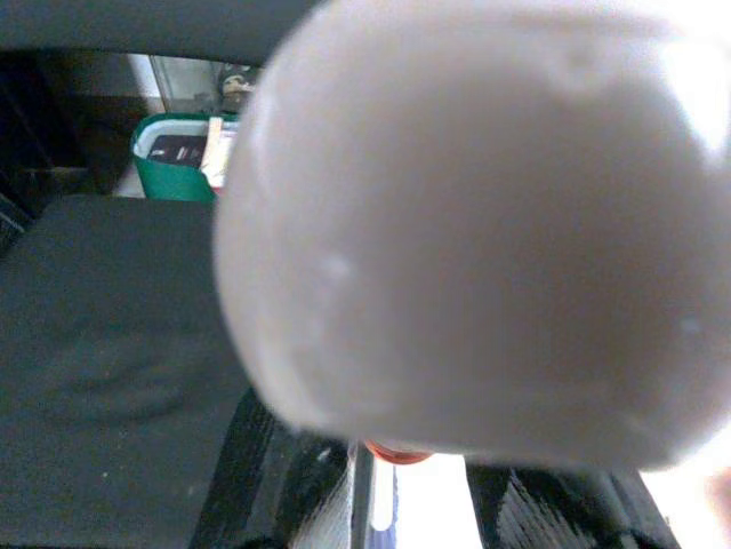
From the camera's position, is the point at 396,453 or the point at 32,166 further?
the point at 32,166

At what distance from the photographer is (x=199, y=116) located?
95.8 cm

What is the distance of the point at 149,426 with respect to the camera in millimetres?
362

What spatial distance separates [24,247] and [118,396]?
8.95 inches

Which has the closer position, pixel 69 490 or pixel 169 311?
pixel 69 490

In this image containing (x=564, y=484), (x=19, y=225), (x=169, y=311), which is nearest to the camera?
(x=564, y=484)

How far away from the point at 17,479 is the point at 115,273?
0.643ft

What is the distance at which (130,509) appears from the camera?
324mm

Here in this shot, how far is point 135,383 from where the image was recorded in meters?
0.38

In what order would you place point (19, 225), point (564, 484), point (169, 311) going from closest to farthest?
point (564, 484)
point (169, 311)
point (19, 225)

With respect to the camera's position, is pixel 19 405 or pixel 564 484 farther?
pixel 19 405

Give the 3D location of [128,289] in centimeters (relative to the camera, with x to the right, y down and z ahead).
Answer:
(-23.2, 1.5, 45.0)

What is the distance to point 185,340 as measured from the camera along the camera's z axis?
416 millimetres

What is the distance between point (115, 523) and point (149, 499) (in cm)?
2.3

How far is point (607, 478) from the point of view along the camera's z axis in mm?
61

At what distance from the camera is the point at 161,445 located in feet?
1.16

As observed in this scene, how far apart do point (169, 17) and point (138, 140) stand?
582 millimetres

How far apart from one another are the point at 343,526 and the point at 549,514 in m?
0.03

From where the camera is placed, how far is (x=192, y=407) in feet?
1.23

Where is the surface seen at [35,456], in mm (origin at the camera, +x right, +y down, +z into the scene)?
(-246, 134, 344)

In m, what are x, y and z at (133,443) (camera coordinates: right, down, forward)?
(-0.179, 0.127, 0.353)

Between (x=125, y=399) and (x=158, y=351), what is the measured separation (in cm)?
4.8

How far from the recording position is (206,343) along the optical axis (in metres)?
0.41
